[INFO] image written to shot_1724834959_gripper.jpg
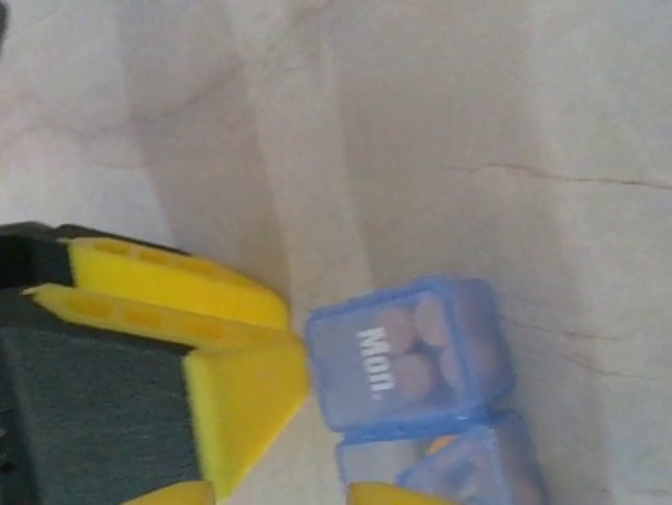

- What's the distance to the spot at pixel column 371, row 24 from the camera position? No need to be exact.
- ~17 cm
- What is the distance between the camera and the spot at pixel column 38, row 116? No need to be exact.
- ~28 cm
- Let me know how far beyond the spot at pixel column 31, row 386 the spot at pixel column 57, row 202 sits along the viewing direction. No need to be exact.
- ~16 cm
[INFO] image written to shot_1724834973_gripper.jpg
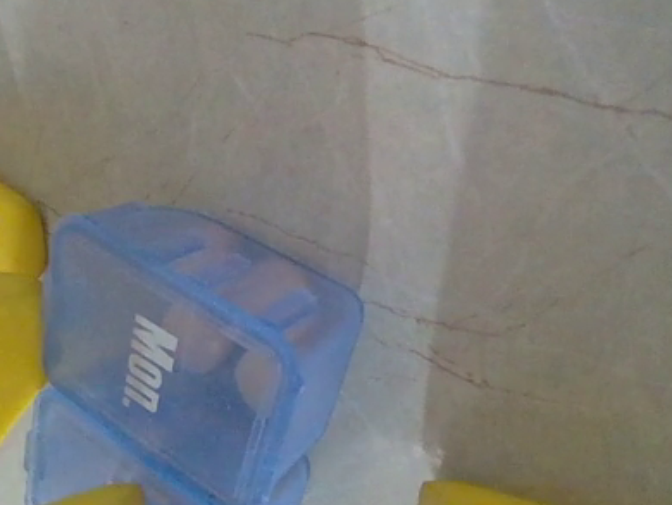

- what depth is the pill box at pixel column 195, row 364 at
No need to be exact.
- ~8 cm
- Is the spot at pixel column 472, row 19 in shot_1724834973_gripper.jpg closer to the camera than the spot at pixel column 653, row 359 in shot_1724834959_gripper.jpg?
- yes
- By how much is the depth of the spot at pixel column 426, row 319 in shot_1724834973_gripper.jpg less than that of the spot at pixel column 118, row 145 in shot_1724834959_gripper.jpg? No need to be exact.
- 15 cm
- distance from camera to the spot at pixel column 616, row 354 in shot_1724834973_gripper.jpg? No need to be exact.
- ~8 cm
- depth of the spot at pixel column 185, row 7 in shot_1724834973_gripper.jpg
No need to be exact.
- ~10 cm
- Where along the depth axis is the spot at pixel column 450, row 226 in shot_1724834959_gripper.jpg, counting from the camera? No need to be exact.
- ~16 cm
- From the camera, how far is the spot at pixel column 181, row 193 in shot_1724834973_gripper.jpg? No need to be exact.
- ~10 cm
